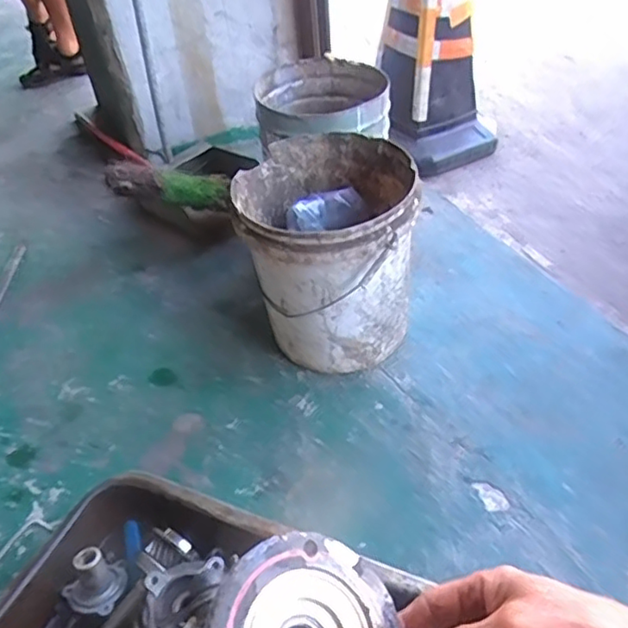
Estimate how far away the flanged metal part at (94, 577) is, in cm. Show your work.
Edge pixels: (105, 559), (73, 610)
True size ≈ 8.0 cm
Apparent size = √((105 − 73)² + (610 − 559)²) = 60 px
Focal length ≈ 630 px
Distance from the camera = focal length × true size / apparent size = 630 × 8.0 / 60 = 84.0 cm
